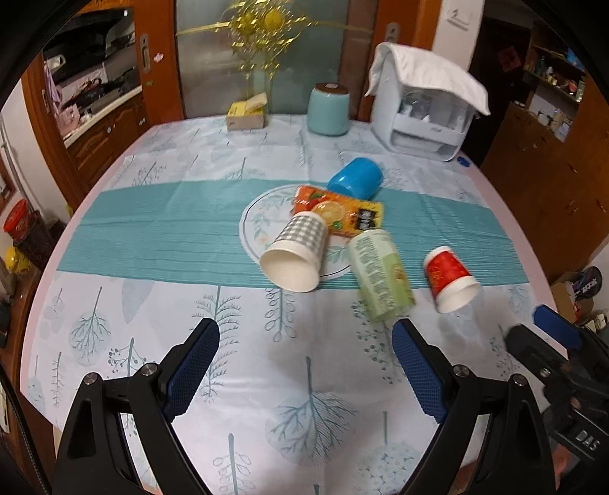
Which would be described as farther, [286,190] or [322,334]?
[286,190]

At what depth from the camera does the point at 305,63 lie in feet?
1.779

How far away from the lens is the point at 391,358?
25.0 cm

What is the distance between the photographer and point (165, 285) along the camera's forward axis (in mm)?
280

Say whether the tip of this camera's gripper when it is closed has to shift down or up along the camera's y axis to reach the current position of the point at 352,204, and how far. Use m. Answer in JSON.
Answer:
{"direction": "up", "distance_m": 0.109}

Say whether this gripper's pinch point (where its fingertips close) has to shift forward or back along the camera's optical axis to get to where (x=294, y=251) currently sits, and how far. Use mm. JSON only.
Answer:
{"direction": "forward", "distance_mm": 115}

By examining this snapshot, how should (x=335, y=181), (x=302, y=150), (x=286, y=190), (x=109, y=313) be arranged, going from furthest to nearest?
(x=302, y=150) > (x=286, y=190) > (x=335, y=181) > (x=109, y=313)

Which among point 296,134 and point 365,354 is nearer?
point 365,354

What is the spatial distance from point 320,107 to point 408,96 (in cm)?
22.5

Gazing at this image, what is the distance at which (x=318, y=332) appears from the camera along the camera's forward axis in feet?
0.872

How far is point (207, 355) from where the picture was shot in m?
0.095

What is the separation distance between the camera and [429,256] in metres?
0.301

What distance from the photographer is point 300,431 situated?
19.6cm

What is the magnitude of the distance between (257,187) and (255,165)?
0.081 meters

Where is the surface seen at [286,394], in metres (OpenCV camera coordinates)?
(-0.018, 0.145, 0.220)

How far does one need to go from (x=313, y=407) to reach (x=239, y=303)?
0.496 feet

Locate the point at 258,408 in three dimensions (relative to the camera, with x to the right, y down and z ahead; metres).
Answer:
(-0.047, 0.159, 0.208)

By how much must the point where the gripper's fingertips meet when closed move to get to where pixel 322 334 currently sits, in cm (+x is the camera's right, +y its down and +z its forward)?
(2.3, 5.5, 13.4)

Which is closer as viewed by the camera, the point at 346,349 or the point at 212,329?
the point at 212,329

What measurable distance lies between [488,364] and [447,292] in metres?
0.148

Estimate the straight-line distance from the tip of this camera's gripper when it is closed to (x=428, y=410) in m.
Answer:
0.084

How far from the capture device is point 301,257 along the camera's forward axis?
0.810 feet

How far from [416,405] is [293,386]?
15.0 cm

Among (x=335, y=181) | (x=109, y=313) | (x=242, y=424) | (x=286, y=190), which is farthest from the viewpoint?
(x=286, y=190)

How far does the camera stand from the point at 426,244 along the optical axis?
0.363m

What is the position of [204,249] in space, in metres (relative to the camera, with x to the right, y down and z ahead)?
(-0.143, -0.013, 0.321)

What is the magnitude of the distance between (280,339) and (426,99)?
2.057ft
